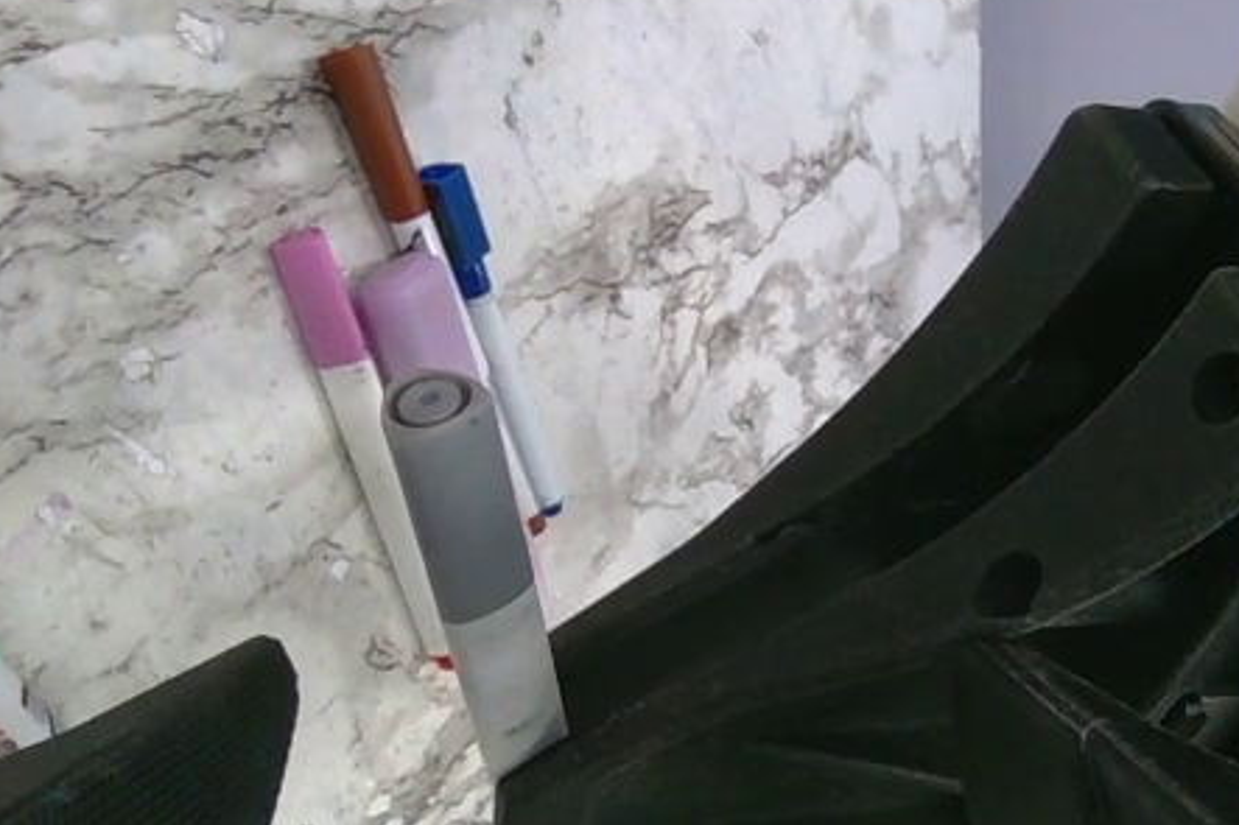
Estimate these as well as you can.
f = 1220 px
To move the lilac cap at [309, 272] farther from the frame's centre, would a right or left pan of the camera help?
Right.
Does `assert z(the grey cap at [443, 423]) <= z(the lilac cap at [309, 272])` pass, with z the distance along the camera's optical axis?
Yes.
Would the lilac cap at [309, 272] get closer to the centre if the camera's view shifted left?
Yes.
